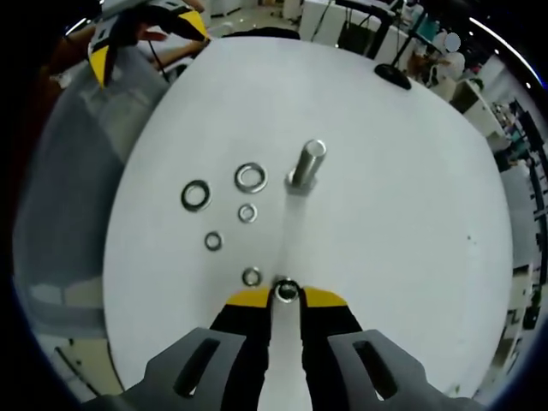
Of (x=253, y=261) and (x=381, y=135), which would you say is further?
(x=381, y=135)

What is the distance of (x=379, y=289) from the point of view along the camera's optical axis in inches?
6.45

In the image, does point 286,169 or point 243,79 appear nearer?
point 286,169

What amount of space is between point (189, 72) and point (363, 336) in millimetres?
426

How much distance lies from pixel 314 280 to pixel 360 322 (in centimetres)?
7.5

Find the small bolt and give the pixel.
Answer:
(287,292)

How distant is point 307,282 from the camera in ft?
0.531

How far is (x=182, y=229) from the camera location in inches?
6.56

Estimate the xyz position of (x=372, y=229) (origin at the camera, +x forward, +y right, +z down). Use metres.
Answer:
(0.183, 0.101, 0.023)

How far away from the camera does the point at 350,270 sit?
168 mm

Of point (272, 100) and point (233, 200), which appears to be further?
point (272, 100)

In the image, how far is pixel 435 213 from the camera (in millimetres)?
199

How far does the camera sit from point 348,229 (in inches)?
7.12

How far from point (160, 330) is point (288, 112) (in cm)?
31.0

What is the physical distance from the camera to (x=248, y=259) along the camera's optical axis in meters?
0.165

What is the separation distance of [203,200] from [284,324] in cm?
14.8

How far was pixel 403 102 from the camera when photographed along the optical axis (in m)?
0.271

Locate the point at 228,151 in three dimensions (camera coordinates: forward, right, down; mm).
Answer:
(196, -61, -66)
